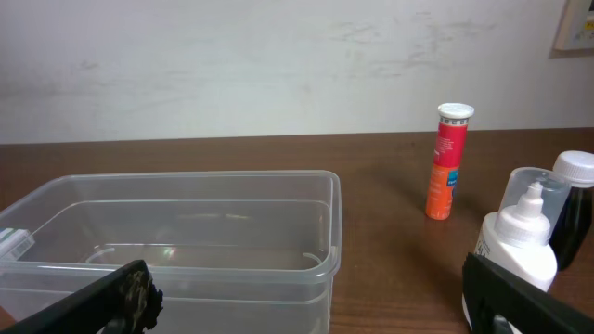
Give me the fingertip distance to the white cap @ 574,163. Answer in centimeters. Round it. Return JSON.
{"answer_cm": 28}
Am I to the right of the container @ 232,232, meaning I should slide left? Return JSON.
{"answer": true}
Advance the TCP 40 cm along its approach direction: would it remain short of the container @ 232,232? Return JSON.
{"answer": false}
